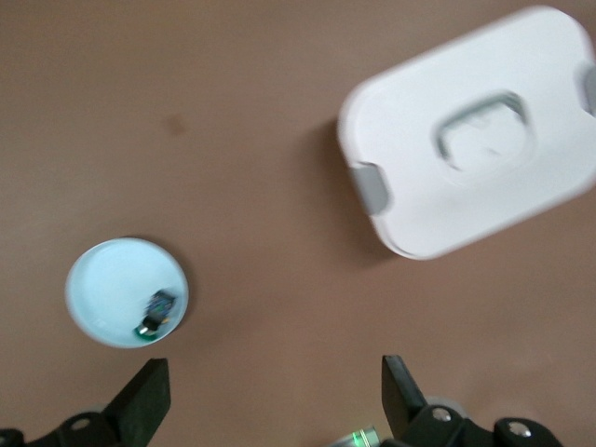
**Estimate how far from the lens pixel 194,127 is.**
Roughly 565 mm.

**How far is pixel 215,56 from me, looking through this camera?**
Roughly 549 mm.

**Can you see whether pixel 453,210 or pixel 403,277 is farther from the camera?**
Pixel 403,277.

**In three-dimensional space, how far apart are pixel 552,310 and pixel 403,277?**
Roughly 307 mm.

